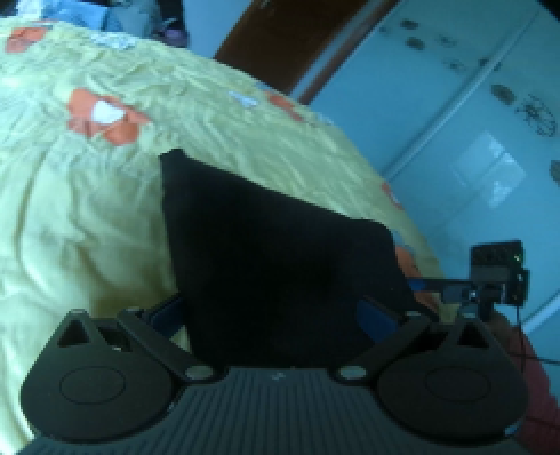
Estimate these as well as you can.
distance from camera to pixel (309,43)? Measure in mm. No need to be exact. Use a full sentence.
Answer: The depth at pixel (309,43) is 2107 mm.
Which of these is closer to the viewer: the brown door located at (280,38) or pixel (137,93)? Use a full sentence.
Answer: Of the brown door located at (280,38) and pixel (137,93), the shallower in depth is pixel (137,93).
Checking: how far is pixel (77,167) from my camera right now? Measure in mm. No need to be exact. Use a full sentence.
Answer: From where the picture was taken, pixel (77,167) is about 144 mm away.
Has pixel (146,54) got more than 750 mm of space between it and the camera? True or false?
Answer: False
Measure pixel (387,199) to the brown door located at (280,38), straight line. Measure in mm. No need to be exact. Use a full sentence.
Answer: Measured in 3D, the distance from pixel (387,199) to the brown door located at (280,38) is 2322 mm.
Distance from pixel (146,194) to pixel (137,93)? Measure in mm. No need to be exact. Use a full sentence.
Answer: In the real scene, pixel (137,93) and pixel (146,194) are separated by 170 mm, point to point.
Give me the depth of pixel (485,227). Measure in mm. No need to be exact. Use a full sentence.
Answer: The distance between the lens and pixel (485,227) is 670 mm.
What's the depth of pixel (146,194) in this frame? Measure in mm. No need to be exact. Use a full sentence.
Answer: The distance from the camera to pixel (146,194) comes out to 175 mm.
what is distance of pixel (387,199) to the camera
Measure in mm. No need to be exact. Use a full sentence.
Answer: The depth at pixel (387,199) is 549 mm.
